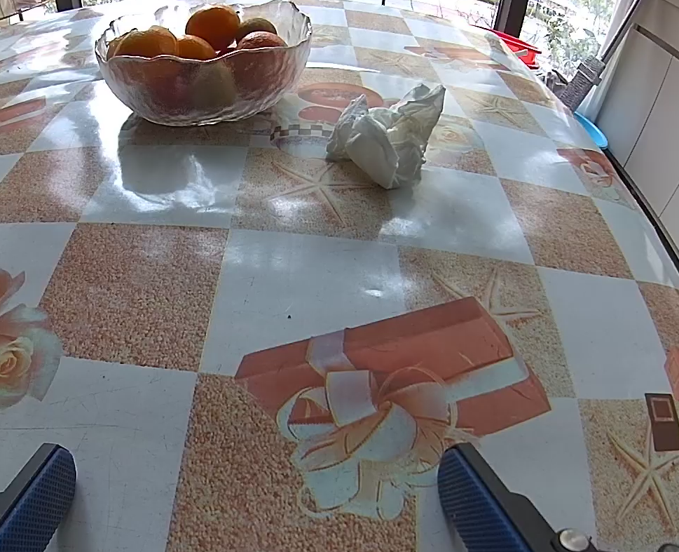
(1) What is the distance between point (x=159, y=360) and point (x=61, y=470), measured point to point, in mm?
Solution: 47 mm.
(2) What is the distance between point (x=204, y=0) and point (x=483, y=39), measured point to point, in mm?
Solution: 320 mm.
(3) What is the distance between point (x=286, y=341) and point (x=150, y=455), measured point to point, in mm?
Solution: 55 mm.
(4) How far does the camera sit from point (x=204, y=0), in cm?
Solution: 41.4 cm.
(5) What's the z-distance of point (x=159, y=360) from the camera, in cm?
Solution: 12.2 cm.
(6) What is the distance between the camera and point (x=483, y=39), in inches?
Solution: 16.8 in.
